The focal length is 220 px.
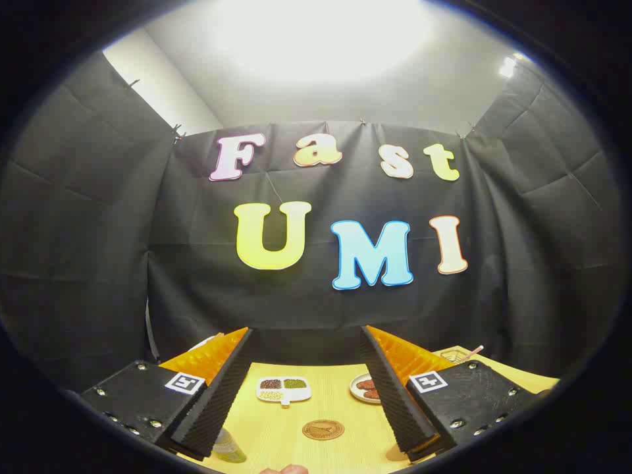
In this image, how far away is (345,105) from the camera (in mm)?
1873

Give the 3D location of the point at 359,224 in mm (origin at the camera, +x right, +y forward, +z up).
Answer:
(179, 885, 59)

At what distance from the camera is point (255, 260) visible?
811 millimetres

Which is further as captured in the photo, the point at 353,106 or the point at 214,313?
the point at 353,106

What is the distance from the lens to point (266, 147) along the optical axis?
3.306 ft

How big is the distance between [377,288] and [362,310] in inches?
4.64

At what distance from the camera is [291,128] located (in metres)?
1.062

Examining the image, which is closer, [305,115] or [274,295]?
[274,295]

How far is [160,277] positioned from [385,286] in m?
0.963

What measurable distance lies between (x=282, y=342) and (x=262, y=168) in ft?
2.869

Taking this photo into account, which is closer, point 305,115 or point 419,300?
point 419,300

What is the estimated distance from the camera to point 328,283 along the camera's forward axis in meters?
0.805

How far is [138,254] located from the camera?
728mm

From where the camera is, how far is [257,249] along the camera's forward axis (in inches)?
32.44

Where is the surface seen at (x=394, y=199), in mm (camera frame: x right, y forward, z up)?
(356, 930, 200)

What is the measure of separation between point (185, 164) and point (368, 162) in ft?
3.133

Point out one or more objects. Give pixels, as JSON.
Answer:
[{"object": "bottle", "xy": [227, 446]}, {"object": "round coaster", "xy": [322, 430]}, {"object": "wooden table", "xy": [342, 447]}]

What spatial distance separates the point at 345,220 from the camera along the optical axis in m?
0.888
